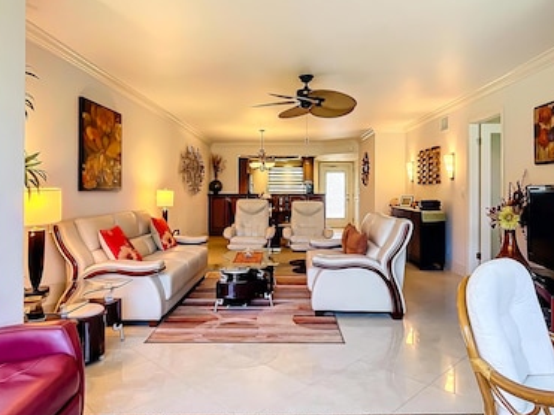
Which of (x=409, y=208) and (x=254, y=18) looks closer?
(x=254, y=18)

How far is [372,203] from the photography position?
29.4 ft

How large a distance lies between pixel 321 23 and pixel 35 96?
2.39m

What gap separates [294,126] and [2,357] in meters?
7.14

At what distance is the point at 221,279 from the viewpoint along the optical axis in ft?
14.8

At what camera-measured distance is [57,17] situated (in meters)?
3.14

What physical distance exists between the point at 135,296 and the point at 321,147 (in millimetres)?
8258

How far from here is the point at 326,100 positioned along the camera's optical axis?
4.11 meters

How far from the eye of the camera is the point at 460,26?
3.00 metres

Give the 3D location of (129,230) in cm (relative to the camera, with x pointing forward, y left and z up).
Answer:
(504, 167, -25)

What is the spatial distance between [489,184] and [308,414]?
429cm

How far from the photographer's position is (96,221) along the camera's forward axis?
14.2 ft

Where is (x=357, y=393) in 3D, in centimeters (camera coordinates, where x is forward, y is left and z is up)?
(252, -49, -109)

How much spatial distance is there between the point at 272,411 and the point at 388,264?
1.99m

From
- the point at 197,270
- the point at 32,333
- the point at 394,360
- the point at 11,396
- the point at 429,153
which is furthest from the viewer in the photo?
the point at 429,153

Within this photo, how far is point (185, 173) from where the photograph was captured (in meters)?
8.22

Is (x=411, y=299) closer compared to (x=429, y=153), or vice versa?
(x=411, y=299)

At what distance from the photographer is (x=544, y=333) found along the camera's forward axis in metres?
1.56

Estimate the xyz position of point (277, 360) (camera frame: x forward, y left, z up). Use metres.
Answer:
(3.03, -0.02, -1.06)

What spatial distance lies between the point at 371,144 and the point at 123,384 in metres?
7.31

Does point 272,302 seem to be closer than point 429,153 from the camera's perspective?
Yes

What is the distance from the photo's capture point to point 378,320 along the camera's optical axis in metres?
3.94

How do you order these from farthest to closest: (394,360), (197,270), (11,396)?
(197,270) → (394,360) → (11,396)
